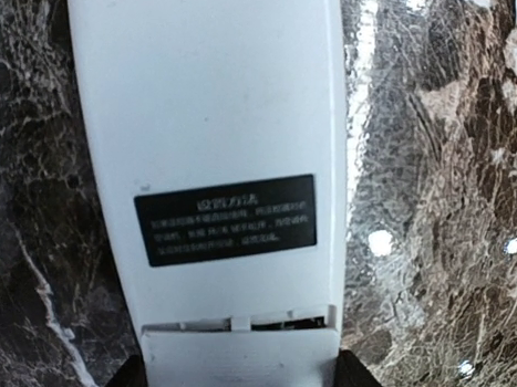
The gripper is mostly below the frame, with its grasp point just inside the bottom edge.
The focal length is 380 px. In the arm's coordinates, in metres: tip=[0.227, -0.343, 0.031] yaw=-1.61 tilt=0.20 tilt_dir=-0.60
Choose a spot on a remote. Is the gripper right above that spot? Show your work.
Remote: at (209, 70)
Spot straight below the gripper: (242, 371)
Offset right in the picture: about -0.005 m
Offset up in the picture: about 0.077 m
Picture right, in the arm's axes = (cos(yaw), sin(yaw)) = (cos(-1.61), sin(-1.61)) = (-0.039, -0.999)
Picture up, in the arm's axes = (-sin(yaw), cos(yaw)) = (0.999, -0.039)
Move = offset right * picture right + offset up * picture up = -0.005 * (-0.039, -0.999) + 0.077 * (0.999, -0.039) = (0.077, 0.002) m
Goal = tip + move = (0.227, -0.343) + (0.077, 0.002) = (0.304, -0.341) m
Length of the move = sqrt(0.077^2 + 0.002^2) = 0.077 m
Lined up (within 0.02 m)? 0.077 >= 0.02, so no
